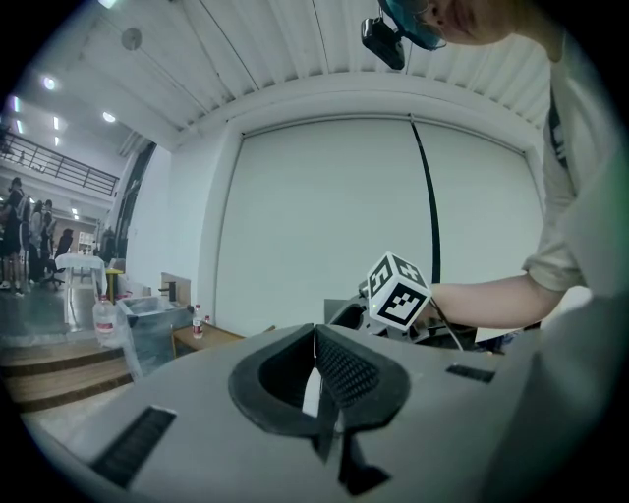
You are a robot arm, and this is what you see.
[request] How far back from the lens is the point at (200, 236)?
A: 0.321 m
B: 0.708 m
C: 0.477 m
D: 1.052 m
[reply] D
[request] How far back from the lens is the point at (238, 209)?
A: 2.075 m
B: 1.231 m
[reply] B
[request] How far back from the lens is the point at (289, 195)?
A: 4.091 m
B: 2.159 m
C: 1.139 m
[reply] C
[request] How far back from the lens is the point at (220, 229)?
A: 0.587 m
B: 1.235 m
[reply] B
[request] How far back from the lens is the point at (322, 272)?
A: 0.520 m
B: 1.028 m
[reply] B
[request] How far back from the lens is the point at (200, 240)?
A: 1.513 m
B: 1.053 m
[reply] B
[request] the depth at the point at (299, 296)?
A: 1.042 m
B: 2.275 m
C: 4.969 m
[reply] A
